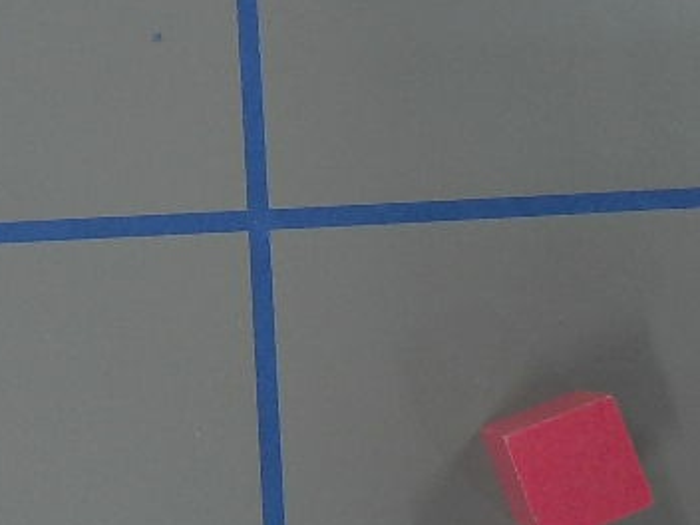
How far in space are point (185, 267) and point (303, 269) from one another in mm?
55

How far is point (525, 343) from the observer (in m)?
0.443

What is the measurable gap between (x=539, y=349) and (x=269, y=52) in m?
0.193

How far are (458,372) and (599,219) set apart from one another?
0.101 meters

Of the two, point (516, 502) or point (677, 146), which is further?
point (677, 146)

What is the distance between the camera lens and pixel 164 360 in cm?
42.9

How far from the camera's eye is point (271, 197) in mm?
440

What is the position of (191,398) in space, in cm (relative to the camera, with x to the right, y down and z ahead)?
(-7.4, 6.4, 42.8)

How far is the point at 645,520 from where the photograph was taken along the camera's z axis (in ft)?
1.444

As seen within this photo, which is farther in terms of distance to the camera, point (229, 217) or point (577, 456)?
point (229, 217)

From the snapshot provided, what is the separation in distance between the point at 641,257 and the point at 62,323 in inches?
10.93

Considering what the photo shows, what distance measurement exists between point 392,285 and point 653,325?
127mm

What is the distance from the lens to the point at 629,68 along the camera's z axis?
0.459m

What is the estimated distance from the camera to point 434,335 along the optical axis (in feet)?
1.444

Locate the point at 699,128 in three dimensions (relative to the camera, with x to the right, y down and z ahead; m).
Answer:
(0.171, -0.066, 0.459)

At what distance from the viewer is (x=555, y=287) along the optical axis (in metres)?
0.447

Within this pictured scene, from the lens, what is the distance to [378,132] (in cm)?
44.6

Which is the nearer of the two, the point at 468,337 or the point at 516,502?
the point at 516,502

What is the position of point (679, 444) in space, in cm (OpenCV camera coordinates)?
(15.7, 8.7, 44.4)

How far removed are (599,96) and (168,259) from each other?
0.224 meters

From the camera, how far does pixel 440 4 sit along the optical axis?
17.88 inches
